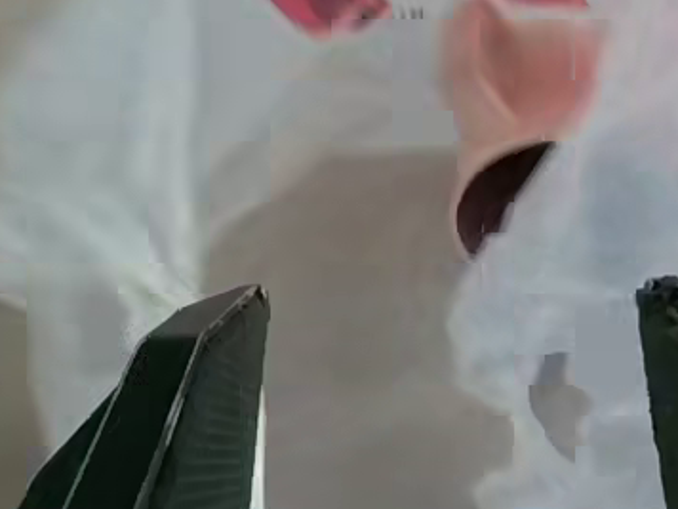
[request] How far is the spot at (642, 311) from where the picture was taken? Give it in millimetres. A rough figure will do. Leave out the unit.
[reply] 97
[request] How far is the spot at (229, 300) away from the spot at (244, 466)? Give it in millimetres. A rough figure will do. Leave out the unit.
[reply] 20
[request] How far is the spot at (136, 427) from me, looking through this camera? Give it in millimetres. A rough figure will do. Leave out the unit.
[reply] 67
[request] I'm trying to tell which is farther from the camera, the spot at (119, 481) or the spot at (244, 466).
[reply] spot at (244, 466)
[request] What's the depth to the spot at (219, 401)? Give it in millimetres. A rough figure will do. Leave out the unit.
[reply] 77
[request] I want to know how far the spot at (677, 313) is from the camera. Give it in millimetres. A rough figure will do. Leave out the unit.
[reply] 87
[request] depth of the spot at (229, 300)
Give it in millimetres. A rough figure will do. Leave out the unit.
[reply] 94
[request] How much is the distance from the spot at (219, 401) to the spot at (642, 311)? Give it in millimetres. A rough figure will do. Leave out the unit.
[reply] 56
